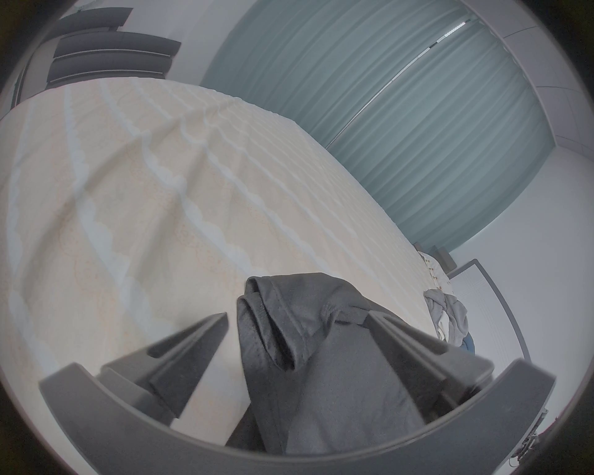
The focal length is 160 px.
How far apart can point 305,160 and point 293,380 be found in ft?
1.592

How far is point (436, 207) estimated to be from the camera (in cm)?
119.6

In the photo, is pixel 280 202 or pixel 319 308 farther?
pixel 280 202

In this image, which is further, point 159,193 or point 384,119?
point 384,119

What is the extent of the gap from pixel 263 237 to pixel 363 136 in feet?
4.665

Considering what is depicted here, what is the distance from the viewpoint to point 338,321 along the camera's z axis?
0.475 feet

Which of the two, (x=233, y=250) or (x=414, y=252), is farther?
(x=414, y=252)

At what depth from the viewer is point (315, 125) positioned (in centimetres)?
120.3

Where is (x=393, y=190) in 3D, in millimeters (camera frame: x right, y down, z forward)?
(879, -417, 1275)

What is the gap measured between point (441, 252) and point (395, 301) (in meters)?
1.765

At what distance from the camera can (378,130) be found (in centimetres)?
107.7

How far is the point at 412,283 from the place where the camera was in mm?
452

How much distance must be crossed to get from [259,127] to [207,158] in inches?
11.56

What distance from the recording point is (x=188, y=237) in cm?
10.5

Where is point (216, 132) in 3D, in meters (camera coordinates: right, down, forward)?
(-0.131, -0.173, 0.218)

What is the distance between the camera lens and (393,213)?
4.492 ft

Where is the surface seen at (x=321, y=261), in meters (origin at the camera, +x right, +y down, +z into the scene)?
(0.031, 0.030, 0.193)

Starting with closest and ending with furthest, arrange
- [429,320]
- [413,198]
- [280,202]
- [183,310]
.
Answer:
[183,310] < [280,202] < [429,320] < [413,198]

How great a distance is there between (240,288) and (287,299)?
0.035 metres

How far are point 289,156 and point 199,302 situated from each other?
0.373m

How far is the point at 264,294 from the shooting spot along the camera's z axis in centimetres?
10.1

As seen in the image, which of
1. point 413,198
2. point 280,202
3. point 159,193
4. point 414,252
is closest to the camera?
point 159,193

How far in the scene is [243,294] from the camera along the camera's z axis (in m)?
0.109
